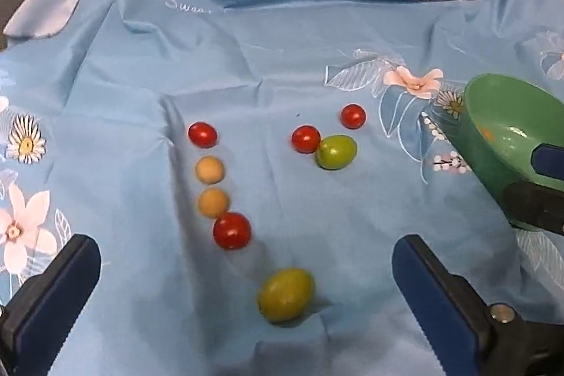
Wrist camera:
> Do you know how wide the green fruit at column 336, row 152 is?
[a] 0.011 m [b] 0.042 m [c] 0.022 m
b
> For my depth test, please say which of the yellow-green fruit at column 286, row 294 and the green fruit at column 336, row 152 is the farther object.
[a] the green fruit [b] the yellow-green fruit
a
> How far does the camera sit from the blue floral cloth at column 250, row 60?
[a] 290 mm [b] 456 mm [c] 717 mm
b
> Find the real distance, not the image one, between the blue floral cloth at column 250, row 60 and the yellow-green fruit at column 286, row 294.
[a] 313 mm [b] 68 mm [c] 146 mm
a
